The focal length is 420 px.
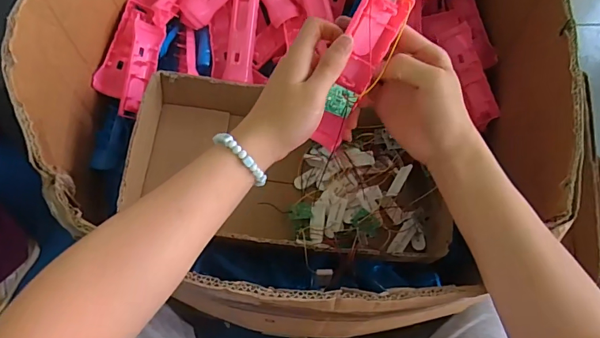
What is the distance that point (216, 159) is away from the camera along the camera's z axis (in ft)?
1.125

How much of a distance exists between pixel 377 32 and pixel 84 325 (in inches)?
12.53

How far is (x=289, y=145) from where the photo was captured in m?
0.363

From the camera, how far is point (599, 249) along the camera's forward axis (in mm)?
733

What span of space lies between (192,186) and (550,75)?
17.15 inches

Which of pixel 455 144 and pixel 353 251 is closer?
pixel 455 144

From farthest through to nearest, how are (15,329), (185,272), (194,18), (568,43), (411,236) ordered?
1. (194,18)
2. (411,236)
3. (568,43)
4. (185,272)
5. (15,329)

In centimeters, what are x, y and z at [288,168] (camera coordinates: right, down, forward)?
(-1.6, -0.1, 63.0)

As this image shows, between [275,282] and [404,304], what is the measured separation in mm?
267

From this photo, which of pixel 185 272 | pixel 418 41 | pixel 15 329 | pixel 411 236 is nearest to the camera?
pixel 15 329

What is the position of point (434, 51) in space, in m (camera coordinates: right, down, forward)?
(0.119, -0.104, 0.369)

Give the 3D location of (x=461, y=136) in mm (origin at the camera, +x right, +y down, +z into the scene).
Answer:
(136, -27, 352)

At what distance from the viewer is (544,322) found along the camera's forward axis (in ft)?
1.008

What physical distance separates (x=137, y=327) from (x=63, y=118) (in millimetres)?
366

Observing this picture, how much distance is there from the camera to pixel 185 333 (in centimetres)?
63.3

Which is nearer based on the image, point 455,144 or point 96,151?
point 455,144

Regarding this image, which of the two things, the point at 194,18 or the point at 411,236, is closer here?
the point at 411,236

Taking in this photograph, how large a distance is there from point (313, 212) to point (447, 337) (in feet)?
0.803

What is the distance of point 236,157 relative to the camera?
13.77 inches

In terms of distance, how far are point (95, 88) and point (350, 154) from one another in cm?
39.9

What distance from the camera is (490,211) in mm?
344

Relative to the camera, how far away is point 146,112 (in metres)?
0.567

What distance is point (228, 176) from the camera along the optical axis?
0.345 m
